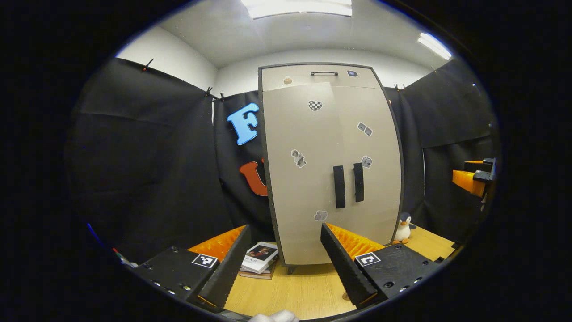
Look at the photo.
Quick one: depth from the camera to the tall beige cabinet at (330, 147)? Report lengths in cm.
around 45.0 cm
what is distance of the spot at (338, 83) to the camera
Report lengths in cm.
around 44.2 cm
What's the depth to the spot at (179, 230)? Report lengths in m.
around 0.573 m
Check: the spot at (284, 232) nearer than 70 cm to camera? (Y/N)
Y
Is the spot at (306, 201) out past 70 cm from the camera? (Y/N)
N
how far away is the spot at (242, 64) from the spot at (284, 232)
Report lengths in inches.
around 84.4 in
